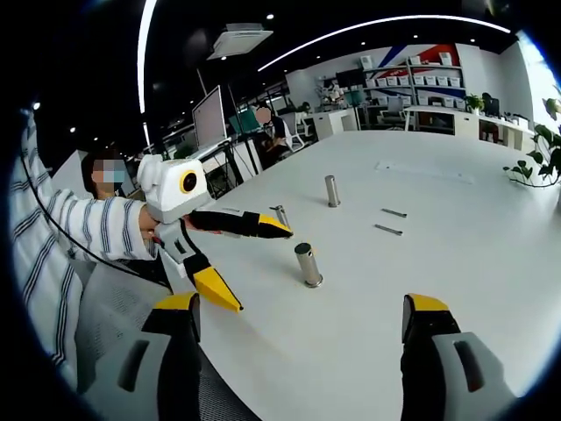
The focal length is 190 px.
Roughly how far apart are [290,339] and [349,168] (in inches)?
19.44

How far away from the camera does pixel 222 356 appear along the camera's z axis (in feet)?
0.556

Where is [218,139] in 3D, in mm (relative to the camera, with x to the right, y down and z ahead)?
(-320, -330, 718)

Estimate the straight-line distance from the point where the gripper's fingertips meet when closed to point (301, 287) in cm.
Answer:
12.2

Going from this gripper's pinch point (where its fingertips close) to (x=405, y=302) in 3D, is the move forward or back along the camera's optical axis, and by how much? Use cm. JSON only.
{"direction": "back", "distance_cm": 3.2}

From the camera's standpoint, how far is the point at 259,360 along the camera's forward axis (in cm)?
16.1

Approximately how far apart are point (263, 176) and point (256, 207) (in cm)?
25.1

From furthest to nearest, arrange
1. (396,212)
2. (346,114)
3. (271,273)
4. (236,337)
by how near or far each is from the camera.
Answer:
(346,114) → (396,212) → (271,273) → (236,337)

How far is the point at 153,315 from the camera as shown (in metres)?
0.062

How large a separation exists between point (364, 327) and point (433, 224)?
0.212 m

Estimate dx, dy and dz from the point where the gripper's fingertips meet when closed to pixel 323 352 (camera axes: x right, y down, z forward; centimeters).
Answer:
(2.9, 8.4, 3.0)

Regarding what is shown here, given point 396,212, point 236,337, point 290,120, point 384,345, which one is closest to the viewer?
point 384,345

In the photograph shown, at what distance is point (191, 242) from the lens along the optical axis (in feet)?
0.573

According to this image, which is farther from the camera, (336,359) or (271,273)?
(271,273)

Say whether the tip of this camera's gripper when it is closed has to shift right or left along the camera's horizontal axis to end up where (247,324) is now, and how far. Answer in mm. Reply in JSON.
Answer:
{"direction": "left", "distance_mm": 62}

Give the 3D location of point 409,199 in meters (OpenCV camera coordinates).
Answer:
(0.243, -0.031, 0.329)

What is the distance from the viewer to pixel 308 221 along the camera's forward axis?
1.206ft

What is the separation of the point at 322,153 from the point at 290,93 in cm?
568.7

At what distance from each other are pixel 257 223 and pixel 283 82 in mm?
6426

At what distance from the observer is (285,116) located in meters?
2.659

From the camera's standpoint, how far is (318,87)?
15.613ft

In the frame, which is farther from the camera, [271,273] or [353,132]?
[353,132]

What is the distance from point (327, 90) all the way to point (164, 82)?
4.207 meters

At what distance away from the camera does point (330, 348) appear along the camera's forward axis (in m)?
0.157

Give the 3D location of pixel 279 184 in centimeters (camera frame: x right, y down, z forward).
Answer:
(-4.1, -9.5, 58.1)

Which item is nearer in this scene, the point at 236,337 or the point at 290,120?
the point at 236,337

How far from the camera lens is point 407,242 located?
0.245m
